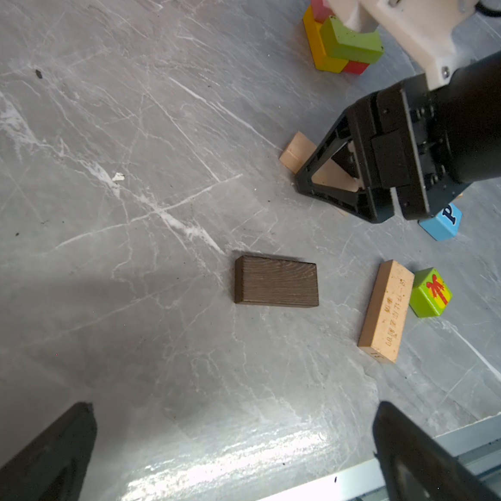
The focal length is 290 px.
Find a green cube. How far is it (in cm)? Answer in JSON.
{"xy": [430, 293], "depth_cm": 24.2}
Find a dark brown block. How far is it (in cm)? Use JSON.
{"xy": [275, 281], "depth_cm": 20.0}
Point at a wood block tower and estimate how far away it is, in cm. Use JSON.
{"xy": [340, 44], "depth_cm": 27.0}
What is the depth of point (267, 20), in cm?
28.4
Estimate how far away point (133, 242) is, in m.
0.189
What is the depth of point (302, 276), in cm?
20.9
